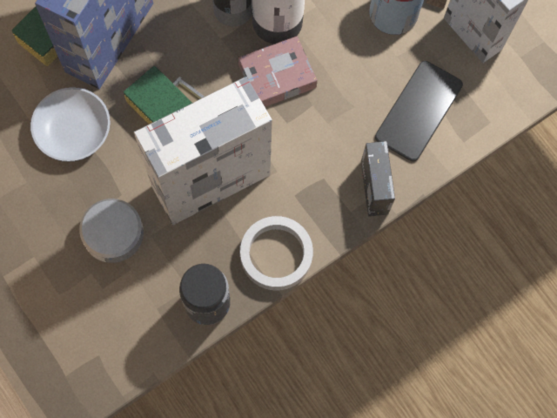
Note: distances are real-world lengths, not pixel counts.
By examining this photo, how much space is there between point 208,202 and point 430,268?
31.85 inches

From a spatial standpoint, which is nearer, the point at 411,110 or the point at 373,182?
the point at 373,182

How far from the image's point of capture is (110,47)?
141.9 cm

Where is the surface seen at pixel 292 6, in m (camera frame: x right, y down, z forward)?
(0.020, -0.282, 1.384)

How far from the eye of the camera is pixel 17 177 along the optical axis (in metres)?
1.416

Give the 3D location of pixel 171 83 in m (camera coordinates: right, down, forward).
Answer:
(-0.153, -0.180, 1.423)

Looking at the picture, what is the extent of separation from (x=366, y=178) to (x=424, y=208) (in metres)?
0.748

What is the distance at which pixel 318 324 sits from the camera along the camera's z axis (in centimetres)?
203.2

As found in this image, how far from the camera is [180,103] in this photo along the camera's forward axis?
4.641 feet

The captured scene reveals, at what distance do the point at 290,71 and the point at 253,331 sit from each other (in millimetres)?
739

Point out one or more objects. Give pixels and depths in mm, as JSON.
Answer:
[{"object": "box", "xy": [207, 150], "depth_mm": 1209}]

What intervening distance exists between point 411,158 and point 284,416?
756 millimetres

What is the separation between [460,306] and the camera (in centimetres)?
204.9

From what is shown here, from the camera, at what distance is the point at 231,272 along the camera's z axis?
1382 millimetres

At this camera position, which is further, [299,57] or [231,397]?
[231,397]

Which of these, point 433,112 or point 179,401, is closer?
point 433,112

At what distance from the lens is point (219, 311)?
1.297 metres

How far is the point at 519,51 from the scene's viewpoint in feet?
4.884
